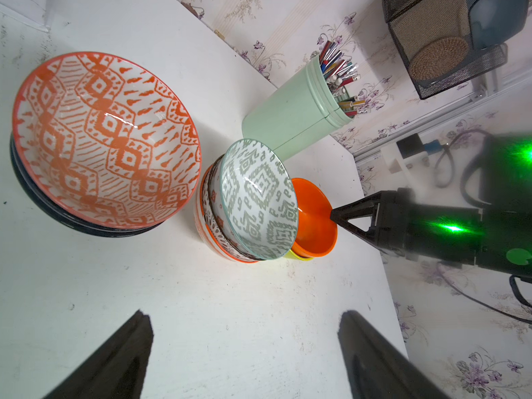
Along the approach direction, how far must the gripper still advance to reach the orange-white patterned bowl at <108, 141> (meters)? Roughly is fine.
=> approximately 0.13 meters
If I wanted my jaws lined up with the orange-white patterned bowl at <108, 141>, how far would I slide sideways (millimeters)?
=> left 118 millimeters
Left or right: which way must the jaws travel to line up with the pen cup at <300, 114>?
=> right
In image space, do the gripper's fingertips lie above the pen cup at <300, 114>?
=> no
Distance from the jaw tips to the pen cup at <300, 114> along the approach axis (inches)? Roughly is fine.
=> approximately 11 inches
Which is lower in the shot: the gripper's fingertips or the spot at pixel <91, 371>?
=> the spot at pixel <91, 371>
